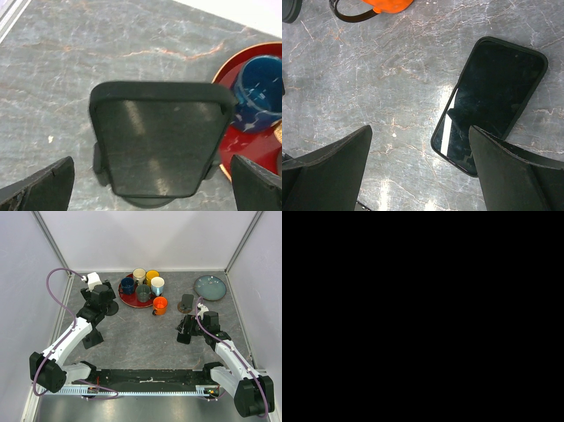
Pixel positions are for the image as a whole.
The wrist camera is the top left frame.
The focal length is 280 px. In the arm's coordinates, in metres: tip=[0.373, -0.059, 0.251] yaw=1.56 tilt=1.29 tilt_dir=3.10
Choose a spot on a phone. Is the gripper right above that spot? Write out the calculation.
Phone: at (157, 147)
Spot straight below the gripper: (140, 196)
Offset right in the picture ≈ 0.005 m
Offset up in the picture ≈ 0.017 m
Picture right, in the arm's axes = (cos(yaw), sin(yaw)) = (cos(1.56), sin(1.56)) = (0.011, 1.000)
Picture up, in the arm's axes = (-sin(yaw), cos(yaw)) = (-1.000, 0.011)
Move = offset right × picture right + offset up × picture up = 0.005 × (0.011, 1.000) + 0.017 × (-1.000, 0.011) = (-0.017, 0.005) m
Target = tip + move = (0.373, -0.059) + (-0.017, 0.005) = (0.356, -0.054) m
Distance to move = √((-0.017)² + 0.005²) = 0.018 m
Lined up (within 0.02 m)? 0.018 < 0.02, so yes
